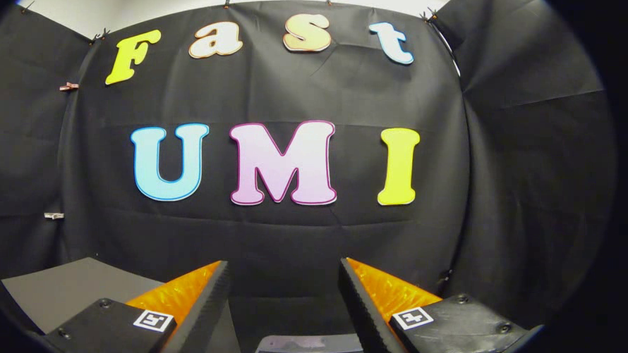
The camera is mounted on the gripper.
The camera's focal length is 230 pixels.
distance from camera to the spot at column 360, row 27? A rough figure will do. 75 centimetres from the camera.
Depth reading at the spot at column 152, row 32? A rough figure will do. Somewhere near 64 centimetres.
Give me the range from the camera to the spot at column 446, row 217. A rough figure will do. Somewhere near 79 centimetres.
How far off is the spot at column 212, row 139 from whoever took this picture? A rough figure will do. Estimated at 71 centimetres.
